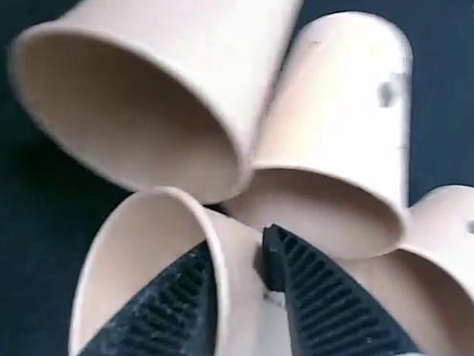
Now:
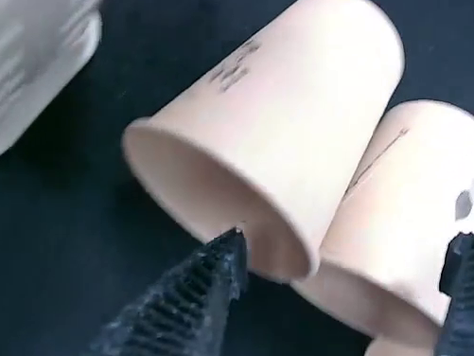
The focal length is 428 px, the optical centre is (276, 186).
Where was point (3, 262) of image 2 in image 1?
out of view
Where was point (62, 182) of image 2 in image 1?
out of view
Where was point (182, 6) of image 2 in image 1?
out of view
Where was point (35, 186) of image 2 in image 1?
out of view
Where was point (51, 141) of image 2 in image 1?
out of view
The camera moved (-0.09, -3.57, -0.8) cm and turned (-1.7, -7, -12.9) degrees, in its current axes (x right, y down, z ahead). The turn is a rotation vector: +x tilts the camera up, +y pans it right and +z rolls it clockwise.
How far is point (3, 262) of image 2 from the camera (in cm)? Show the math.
In image 1: out of view, so can't triangulate
Estimated depth ≈ 14.5 cm
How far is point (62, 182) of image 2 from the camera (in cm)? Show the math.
In image 1: out of view, so can't triangulate
Estimated depth ≈ 15.4 cm
